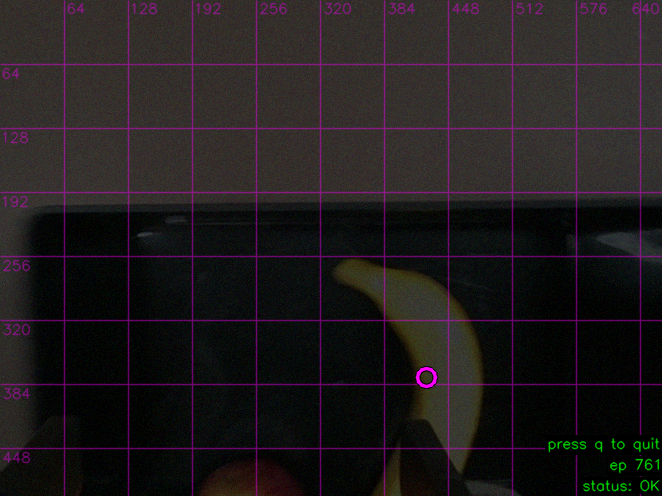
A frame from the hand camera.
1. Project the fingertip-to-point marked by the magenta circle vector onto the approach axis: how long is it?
6.1 inches more.
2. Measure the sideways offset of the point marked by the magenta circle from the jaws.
Probably 3.9 inches right.
